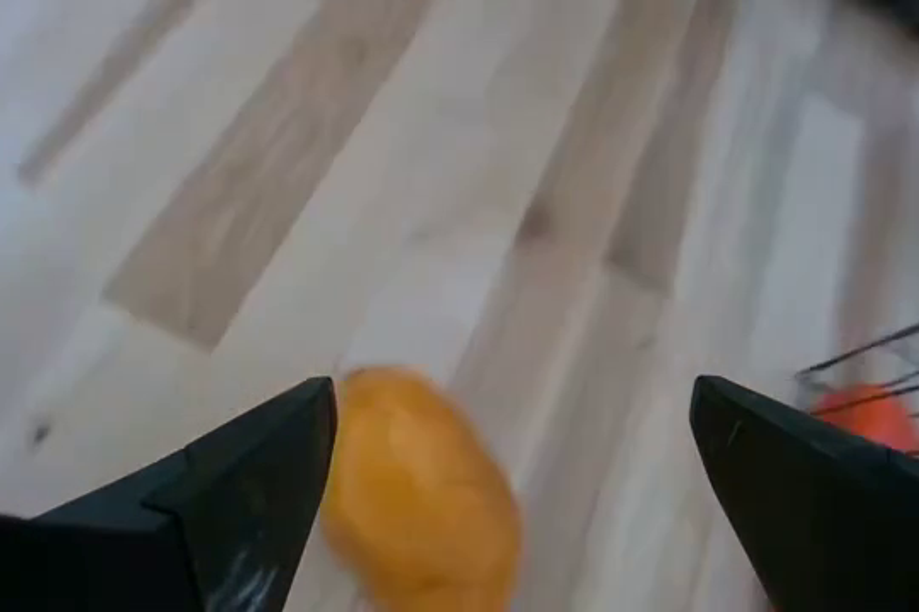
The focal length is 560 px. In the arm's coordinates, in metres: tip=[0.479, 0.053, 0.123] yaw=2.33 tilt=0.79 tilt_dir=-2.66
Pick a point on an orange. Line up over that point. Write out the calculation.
Orange: pixel (419, 493)
Going straight down, the gripper lands at: (439, 446)
Gap right in the image: about -0.006 m
Gap up in the image: about -0.014 m
Image right, in the arm's axes = (cos(yaw), sin(yaw)) = (cos(2.33), sin(2.33)) = (-0.688, 0.725)
Image up, in the arm's axes = (-sin(yaw), cos(yaw)) = (-0.725, -0.688)
Move = gap right * image right + gap up * image up = -0.006 * (-0.688, 0.725) + (-0.014) * (-0.725, -0.688) = (0.014, 0.005) m
Target = tip + move = (0.479, 0.053) + (0.014, 0.005) = (0.493, 0.058) m
Distance to move = sqrt(0.014^2 + 0.005^2) = 0.015 m
Lined up already (within 0.02 m)? 0.015 < 0.02, so yes
